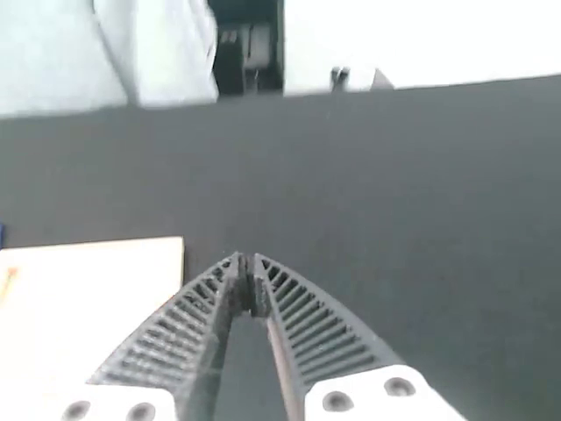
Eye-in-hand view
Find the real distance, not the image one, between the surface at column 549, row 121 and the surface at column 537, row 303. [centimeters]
It comes to 22.1 cm.

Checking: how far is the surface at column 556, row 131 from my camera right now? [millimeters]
Around 362 mm.

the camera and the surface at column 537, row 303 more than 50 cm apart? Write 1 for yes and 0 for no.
0

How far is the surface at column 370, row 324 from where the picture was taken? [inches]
That's 9.1 in.

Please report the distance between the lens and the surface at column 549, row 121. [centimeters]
Its depth is about 37.6 cm.

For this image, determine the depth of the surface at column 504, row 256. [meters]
0.262 m, roughly.

